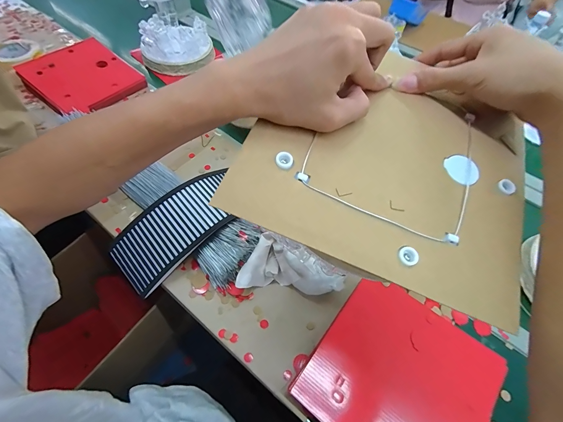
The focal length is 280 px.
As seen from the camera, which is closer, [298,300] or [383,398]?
[383,398]

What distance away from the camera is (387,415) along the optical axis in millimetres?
369

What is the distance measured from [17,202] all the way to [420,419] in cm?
50.0

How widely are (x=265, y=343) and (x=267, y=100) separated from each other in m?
0.388

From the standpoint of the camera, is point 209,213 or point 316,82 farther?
point 209,213

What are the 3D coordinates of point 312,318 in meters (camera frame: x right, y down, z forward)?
(0.053, 0.182, 0.471)

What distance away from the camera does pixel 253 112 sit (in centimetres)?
20.6

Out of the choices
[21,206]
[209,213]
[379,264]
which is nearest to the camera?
[379,264]

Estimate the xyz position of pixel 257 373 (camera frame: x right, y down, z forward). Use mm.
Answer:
(-37, 248, 424)

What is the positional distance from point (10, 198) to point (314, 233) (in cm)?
24.1

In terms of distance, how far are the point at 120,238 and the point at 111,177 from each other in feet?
1.067

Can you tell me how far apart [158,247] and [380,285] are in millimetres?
407

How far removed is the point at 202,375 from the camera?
20.88 inches

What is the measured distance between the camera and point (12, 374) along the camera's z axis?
0.243 m

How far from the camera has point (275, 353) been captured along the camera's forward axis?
1.450 ft

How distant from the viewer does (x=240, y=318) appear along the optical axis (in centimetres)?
46.6

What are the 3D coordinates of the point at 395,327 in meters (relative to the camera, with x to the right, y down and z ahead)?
(0.171, 0.175, 0.418)

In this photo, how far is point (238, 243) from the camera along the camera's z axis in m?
0.500

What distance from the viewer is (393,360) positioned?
0.401 m

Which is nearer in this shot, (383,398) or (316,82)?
(316,82)

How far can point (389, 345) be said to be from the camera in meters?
0.409

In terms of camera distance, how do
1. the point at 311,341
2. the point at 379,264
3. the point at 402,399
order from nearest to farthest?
the point at 379,264
the point at 402,399
the point at 311,341

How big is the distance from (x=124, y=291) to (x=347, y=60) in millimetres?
851
